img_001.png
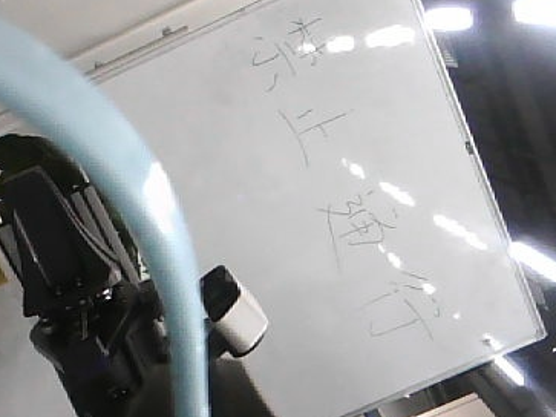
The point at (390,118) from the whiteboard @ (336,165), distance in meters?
~0.18 m
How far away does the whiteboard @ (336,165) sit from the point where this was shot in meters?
~2.01 m
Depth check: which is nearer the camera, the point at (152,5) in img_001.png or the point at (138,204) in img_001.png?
the point at (138,204) in img_001.png
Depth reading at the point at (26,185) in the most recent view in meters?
~0.38 m
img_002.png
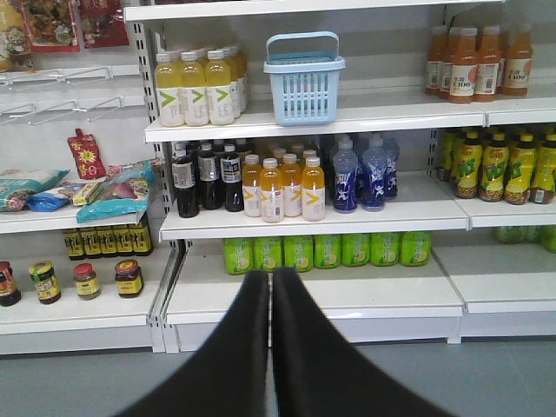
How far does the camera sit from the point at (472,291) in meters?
~1.26 m
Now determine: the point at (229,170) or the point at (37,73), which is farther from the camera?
the point at (37,73)
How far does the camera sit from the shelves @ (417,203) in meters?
~1.23 m
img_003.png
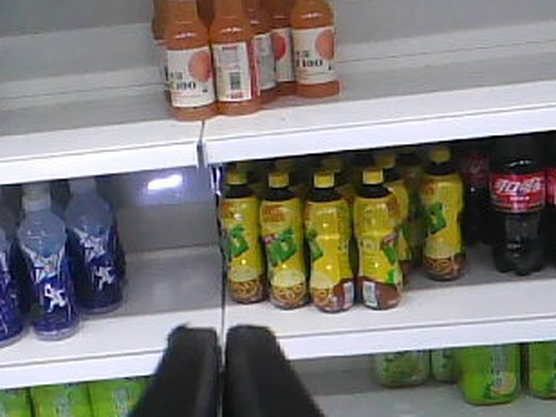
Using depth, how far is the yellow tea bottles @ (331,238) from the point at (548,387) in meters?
~0.49 m
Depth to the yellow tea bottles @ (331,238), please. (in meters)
~1.26 m
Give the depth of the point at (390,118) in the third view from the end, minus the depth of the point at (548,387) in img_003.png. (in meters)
0.53 m
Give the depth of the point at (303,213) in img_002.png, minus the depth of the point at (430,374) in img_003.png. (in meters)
-0.40 m
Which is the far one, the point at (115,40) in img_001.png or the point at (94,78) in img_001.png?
the point at (115,40) in img_001.png
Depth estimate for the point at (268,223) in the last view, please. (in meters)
~1.29 m
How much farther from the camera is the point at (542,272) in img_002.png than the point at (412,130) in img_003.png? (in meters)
0.22 m
